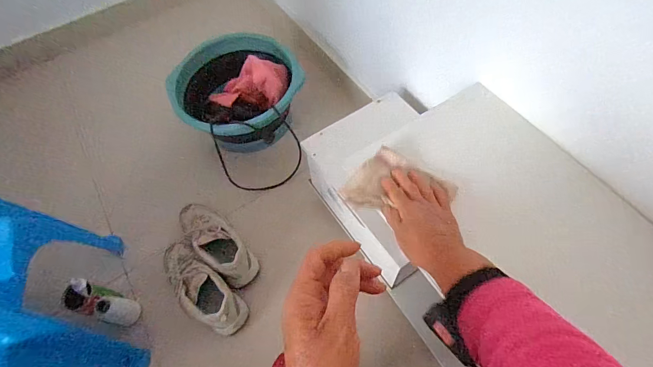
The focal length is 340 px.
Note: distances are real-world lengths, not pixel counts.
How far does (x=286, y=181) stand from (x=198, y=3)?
2.841ft

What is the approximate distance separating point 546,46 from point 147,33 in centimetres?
121.2

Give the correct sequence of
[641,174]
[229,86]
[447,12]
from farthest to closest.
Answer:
[229,86]
[447,12]
[641,174]

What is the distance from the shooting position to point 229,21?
4.547ft

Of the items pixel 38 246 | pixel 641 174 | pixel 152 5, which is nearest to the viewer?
pixel 641 174

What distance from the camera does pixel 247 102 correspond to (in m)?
0.988

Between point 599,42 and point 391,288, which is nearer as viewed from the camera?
point 599,42

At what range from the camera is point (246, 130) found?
86.8cm

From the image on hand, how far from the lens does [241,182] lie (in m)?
0.907

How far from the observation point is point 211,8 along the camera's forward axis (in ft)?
4.442

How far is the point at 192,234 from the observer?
81.6 cm

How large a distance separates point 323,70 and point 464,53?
0.485 meters

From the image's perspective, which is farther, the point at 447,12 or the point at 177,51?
the point at 177,51

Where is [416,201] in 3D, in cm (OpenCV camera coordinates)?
(12.5, 2.5, 47.6)

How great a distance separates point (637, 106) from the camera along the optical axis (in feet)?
1.764

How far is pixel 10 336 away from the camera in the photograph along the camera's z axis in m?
0.578

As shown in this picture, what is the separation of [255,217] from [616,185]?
79.1 centimetres

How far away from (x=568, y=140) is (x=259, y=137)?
680 mm

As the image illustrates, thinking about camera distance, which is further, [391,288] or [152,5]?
[152,5]

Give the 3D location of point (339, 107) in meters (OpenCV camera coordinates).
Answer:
(0.041, -0.245, 1.105)

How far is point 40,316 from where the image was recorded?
0.651m

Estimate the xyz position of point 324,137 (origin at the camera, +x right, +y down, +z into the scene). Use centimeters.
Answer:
(-0.4, -10.0, 75.4)

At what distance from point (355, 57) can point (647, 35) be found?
646mm
